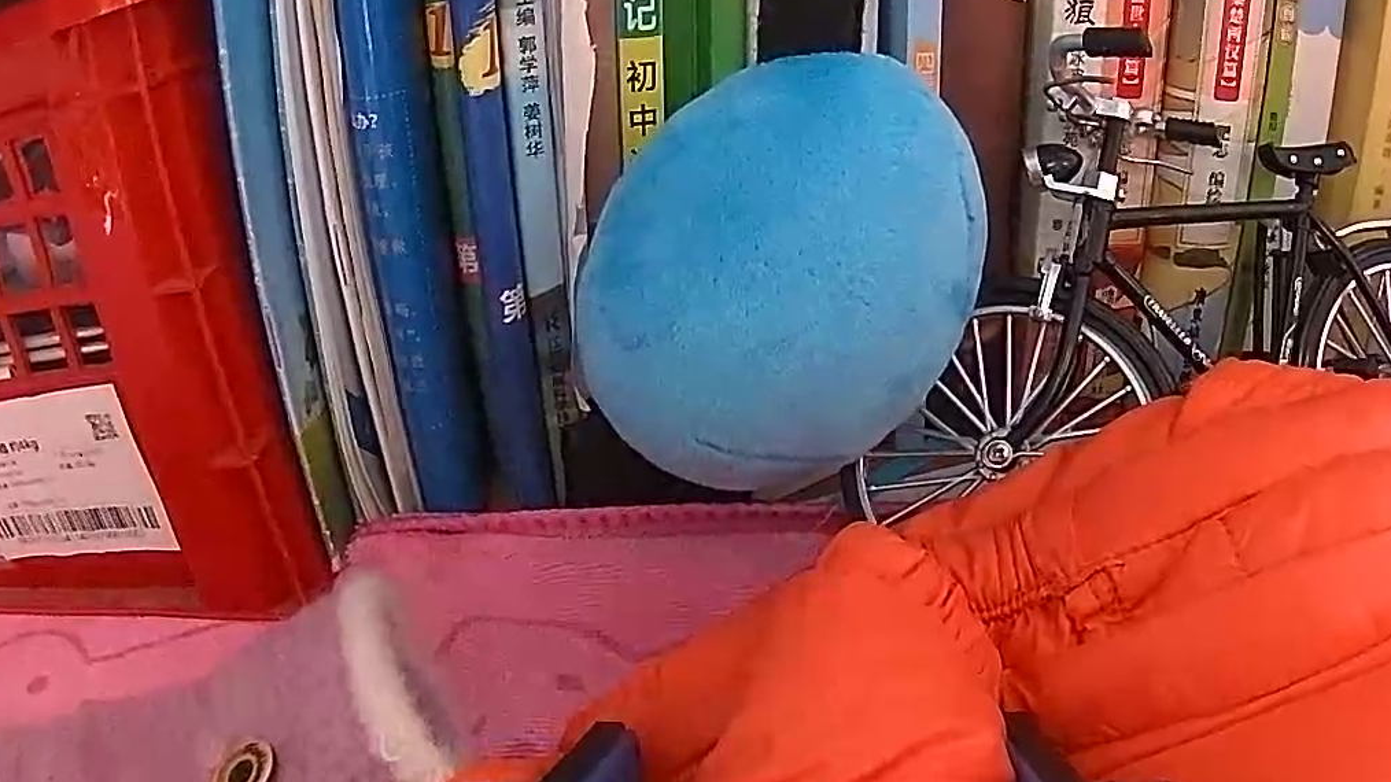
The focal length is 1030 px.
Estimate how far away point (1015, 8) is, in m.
0.190
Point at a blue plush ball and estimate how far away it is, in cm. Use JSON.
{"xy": [777, 284], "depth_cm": 15.3}
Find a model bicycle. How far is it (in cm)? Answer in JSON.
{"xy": [1051, 364], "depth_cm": 19.2}
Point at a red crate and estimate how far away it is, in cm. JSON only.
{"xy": [7, 216], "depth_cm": 14.4}
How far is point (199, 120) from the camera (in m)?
0.146
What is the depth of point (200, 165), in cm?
14.9
